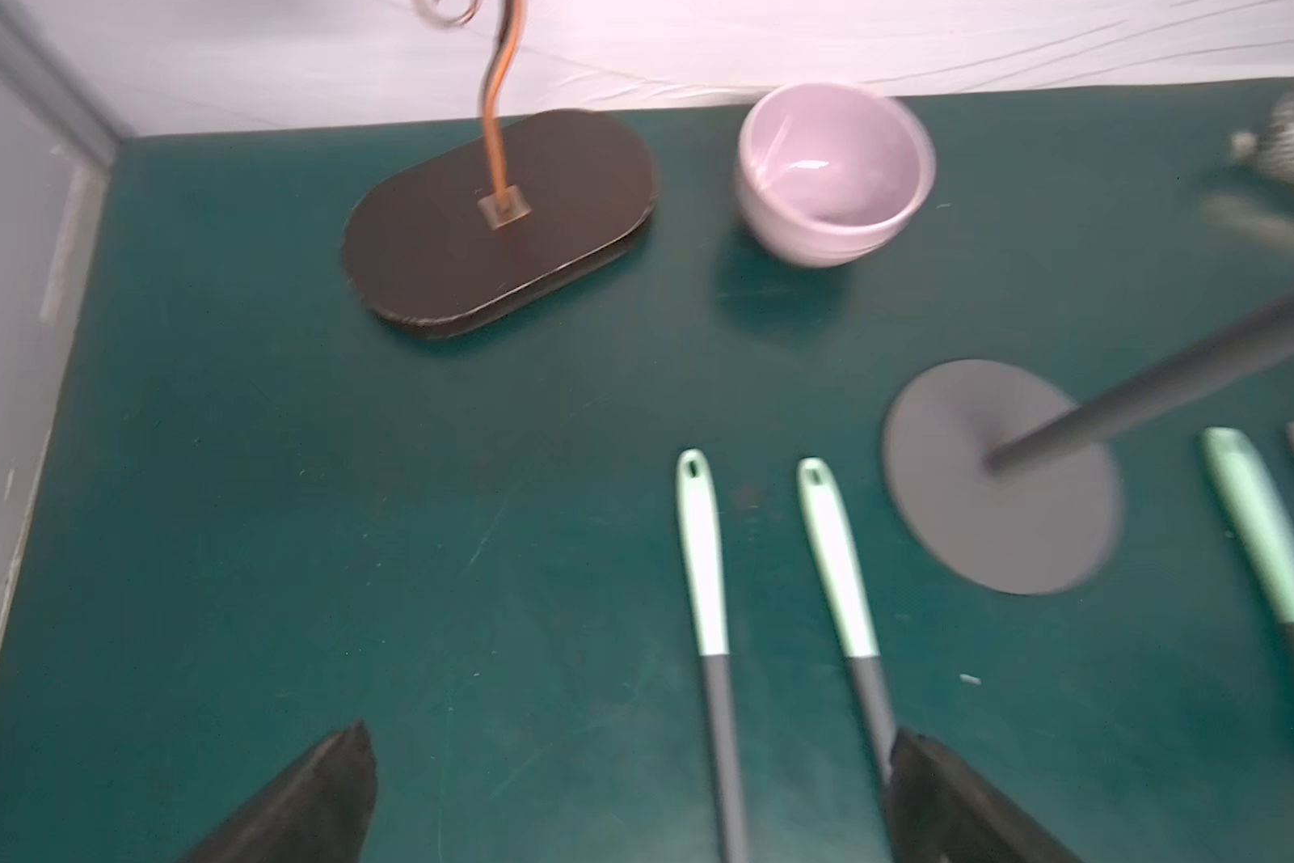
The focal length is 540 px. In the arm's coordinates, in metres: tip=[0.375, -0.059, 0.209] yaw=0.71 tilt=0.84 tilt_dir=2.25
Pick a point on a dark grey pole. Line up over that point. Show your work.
Dark grey pole: pixel (1238, 359)
Spot straight below the gripper: (617, 712)
Offset right in the image ≈ 0.226 m
Offset up in the image ≈ 0.116 m
Image right, in the arm's axes = (cos(yaw), sin(yaw)) = (cos(0.71), sin(0.71)) = (0.758, 0.652)
Image up, in the arm's axes = (-sin(yaw), cos(yaw)) = (-0.652, 0.758)
Move = offset right × image right + offset up × image up = 0.226 × (0.758, 0.652) + 0.116 × (-0.652, 0.758) = (0.096, 0.235) m
Target = tip + move = (0.375, -0.059) + (0.096, 0.235) = (0.471, 0.176) m
Distance to move = √(0.096² + 0.235²) = 0.254 m
Lined up to begin with (within 0.02 m)? 0.254 ≥ 0.02, so no
